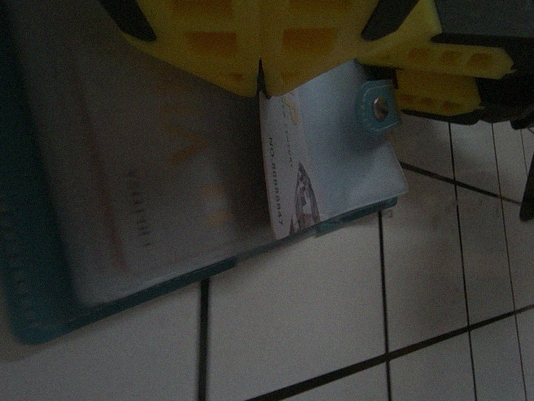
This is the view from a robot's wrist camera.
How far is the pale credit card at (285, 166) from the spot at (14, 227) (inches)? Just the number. 2.8
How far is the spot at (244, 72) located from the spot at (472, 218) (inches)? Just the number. 9.5
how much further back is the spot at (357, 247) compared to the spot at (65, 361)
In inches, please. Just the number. 3.0
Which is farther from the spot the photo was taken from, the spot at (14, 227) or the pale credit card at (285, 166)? pale credit card at (285, 166)
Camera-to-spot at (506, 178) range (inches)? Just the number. 12.5
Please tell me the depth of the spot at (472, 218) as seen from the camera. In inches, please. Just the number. 9.8
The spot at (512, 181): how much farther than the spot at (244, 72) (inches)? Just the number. 10.0
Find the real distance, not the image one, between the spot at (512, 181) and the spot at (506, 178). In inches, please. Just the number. 0.7
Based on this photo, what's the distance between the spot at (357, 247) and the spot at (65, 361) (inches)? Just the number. 4.7
